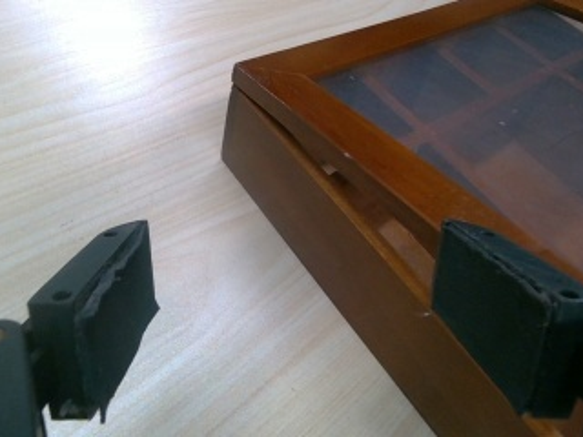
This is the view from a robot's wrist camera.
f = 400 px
Question: Looking at this photo, what's the depth of the lid at (379, 155) (millimeters)?
Answer: approx. 162 mm

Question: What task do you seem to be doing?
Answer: I seem to be opening or closing the lid of a wooden box.

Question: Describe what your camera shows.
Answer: A brown wooden box with a clear panel framed in its top sits on a pale, wood-grained surface. The top is slightly raised, leaving a gap along one side, and dark divided sections show through the panel. Two black gripper fingers reach into view from the left and right, and light reflects off the surface at the upper left.

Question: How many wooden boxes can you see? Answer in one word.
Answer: One

Question: What is the depth value of the point at (525, 299) (millimeters)?
Answer: approx. 71 mm

Question: Calculate the distance from the lid at (379, 155) to the point at (487, 401). In millimeters, please.
Answer: approx. 95 mm

Question: Distance from the point at (285, 139) to the point at (137, 206) (millimeters)?
Answer: approx. 81 mm

